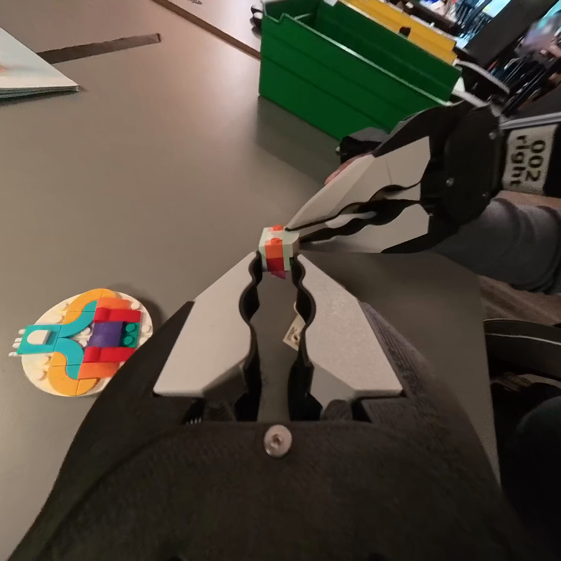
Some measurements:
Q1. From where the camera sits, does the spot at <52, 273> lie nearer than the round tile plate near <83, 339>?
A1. no

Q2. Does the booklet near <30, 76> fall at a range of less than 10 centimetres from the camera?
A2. no

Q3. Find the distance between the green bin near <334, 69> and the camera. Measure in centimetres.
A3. 31.2 centimetres

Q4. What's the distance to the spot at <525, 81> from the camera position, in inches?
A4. 130.6 inches

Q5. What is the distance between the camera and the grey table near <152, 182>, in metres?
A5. 0.231 metres

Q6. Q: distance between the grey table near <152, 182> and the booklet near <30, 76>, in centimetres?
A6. 18.0 centimetres

